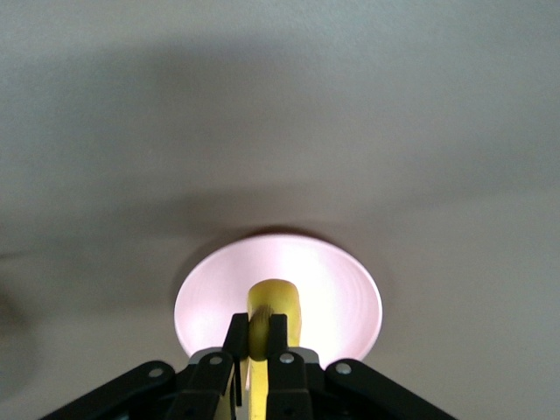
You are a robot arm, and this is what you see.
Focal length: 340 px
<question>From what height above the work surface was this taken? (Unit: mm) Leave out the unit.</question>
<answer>263</answer>
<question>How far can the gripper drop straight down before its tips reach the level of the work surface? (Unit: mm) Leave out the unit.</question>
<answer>143</answer>
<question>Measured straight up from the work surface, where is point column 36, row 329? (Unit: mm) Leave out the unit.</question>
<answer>0</answer>
